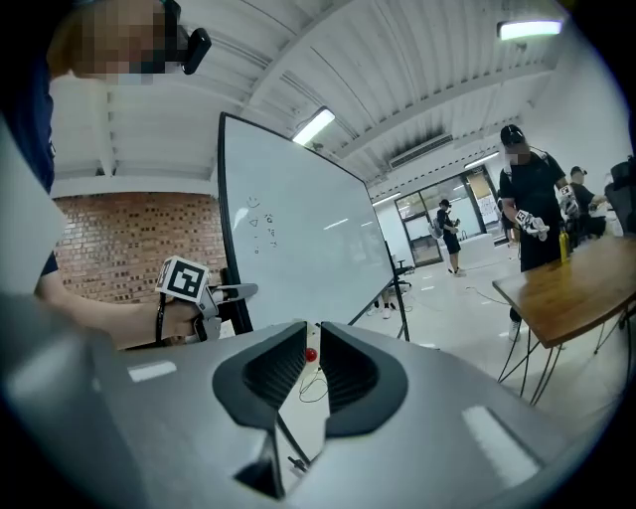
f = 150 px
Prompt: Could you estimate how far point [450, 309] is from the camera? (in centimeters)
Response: Around 150.9 centimeters.

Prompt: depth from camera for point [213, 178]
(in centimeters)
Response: It's about 171.0 centimeters away.

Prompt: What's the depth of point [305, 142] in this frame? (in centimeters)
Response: Around 136.0 centimeters.

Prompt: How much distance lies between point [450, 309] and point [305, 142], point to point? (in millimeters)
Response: That's roughly 2646 millimeters.

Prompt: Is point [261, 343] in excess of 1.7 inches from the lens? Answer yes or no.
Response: yes

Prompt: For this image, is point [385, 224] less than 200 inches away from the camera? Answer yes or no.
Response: yes

